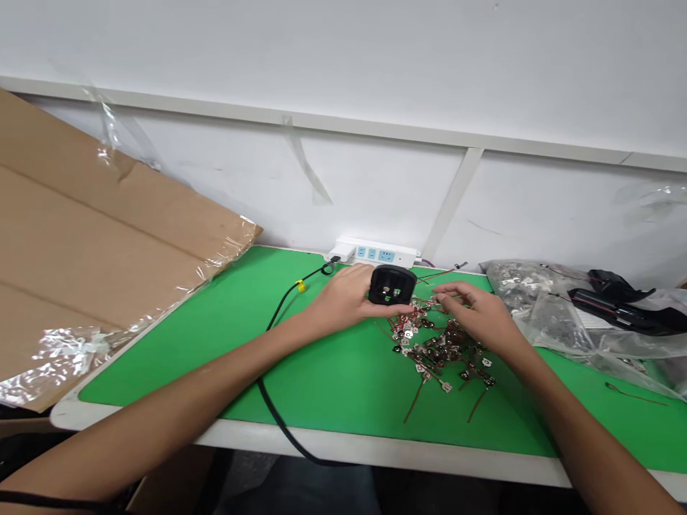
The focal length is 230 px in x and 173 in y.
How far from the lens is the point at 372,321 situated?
0.37 meters

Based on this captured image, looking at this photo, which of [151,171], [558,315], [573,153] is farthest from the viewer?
[151,171]

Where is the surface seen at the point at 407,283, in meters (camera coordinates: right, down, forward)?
(0.077, 0.042, 0.261)

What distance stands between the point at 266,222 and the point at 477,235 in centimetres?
47.4

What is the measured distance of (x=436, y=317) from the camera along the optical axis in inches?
14.76

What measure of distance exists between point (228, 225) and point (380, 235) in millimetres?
292

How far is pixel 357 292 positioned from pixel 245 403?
0.680 feet

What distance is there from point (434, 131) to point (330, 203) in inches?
9.53

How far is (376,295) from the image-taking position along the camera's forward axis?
29.4cm

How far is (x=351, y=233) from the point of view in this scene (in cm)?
51.1

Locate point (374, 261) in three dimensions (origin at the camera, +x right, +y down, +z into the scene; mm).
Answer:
(71, 13, 500)

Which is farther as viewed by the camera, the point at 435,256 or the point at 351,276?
the point at 435,256

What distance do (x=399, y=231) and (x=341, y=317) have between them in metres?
0.29

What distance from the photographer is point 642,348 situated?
9.95 inches

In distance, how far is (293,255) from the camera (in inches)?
20.76

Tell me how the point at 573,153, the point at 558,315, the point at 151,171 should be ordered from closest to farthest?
the point at 573,153 → the point at 558,315 → the point at 151,171

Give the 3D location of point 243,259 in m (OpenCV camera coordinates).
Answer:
(-0.201, 0.007, 0.505)

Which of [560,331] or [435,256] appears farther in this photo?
[435,256]

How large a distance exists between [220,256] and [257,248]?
96mm

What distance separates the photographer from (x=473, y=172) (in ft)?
1.15

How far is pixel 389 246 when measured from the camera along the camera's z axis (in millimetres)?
477

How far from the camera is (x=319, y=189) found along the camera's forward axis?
0.44m
